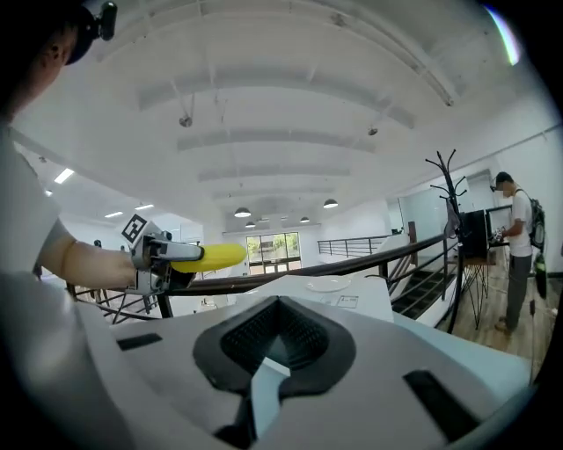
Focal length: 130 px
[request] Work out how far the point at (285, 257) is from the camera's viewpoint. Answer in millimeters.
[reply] 7428 millimeters
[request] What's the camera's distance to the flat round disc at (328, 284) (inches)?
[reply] 16.5 inches
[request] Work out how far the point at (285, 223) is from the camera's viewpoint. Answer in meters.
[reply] 7.084 meters
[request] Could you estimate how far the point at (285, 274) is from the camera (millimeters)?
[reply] 658 millimeters
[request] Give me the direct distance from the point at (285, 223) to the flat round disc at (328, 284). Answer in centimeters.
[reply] 668.1 centimeters
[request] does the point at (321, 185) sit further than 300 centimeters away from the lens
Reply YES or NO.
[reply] YES
